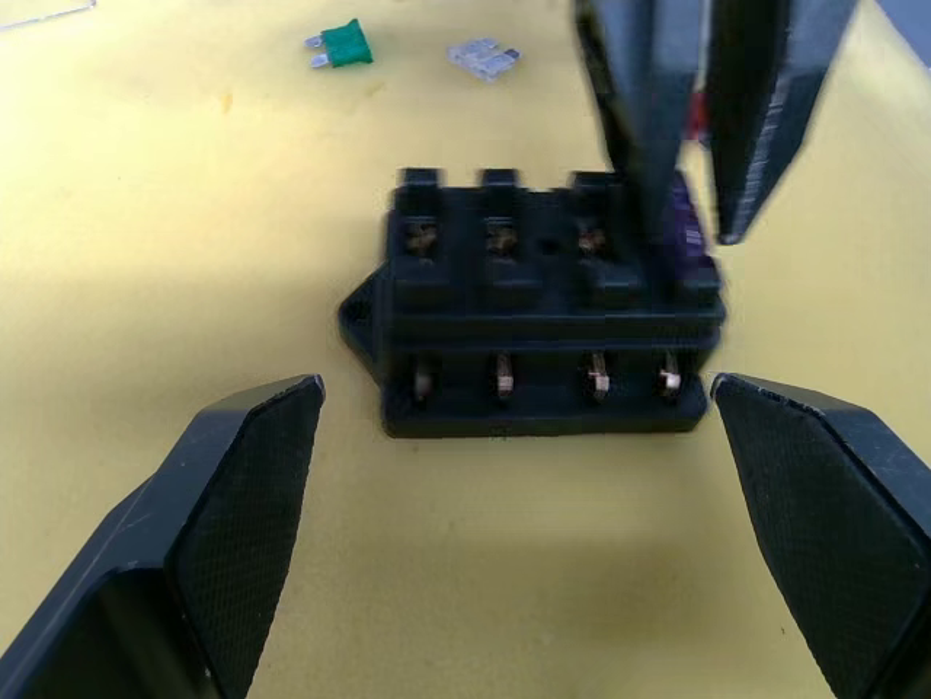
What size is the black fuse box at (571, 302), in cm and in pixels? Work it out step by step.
Physical span ≈ 7.9 cm
Opposite edges: (344, 302), (722, 302)
Span in the image = 722 − 344 = 378 px
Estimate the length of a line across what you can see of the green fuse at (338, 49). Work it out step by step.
Physical span ≈ 2.0 cm
Opposite edges: (311, 60), (365, 39)
Span in the image = √((365 − 311)² + (60 − 39)²) = 58 px
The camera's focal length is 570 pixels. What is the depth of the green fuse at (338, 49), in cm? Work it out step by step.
Depth = focal length × physical span ÷ span in the image = 570 × 2.0 ÷ 58 = 19.7 cm
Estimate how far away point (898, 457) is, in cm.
6.6
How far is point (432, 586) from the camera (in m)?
0.103
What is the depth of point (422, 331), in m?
0.104
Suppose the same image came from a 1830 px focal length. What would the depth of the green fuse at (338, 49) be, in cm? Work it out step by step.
Depth = focal length × physical span ÷ span in the image = 1830 × 2.0 ÷ 58 = 63.1 cm
